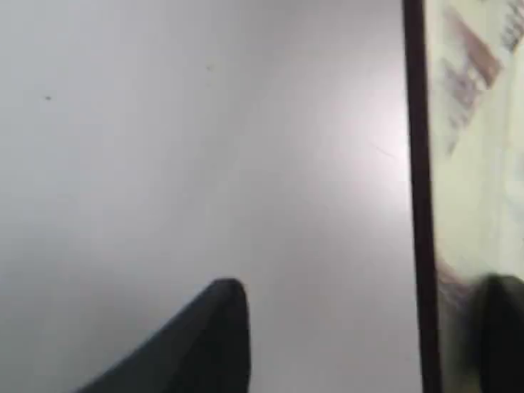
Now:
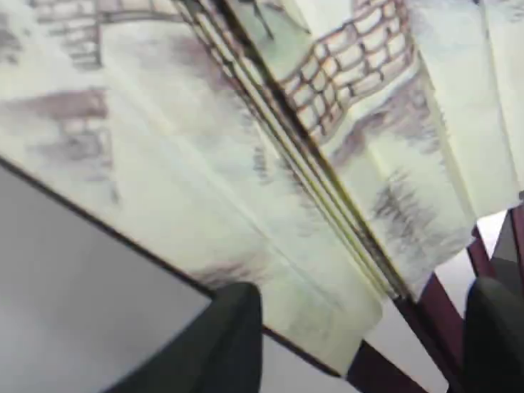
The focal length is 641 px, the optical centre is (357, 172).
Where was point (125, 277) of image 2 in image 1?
hidden
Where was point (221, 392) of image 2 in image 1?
on the gripper
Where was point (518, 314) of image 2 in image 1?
on the gripper
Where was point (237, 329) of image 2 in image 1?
on the gripper
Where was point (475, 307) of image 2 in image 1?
on the gripper
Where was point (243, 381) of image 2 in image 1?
on the gripper
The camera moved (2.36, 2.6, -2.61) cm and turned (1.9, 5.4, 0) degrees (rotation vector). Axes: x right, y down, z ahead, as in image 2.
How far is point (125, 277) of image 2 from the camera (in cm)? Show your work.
Same point in image 1: hidden, so can't triangulate
Depth by eye ≈ 27.8 cm
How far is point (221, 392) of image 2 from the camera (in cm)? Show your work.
Same point in image 1: it moves with the camera, so can't triangulate
Depth by eye ≈ 8.9 cm
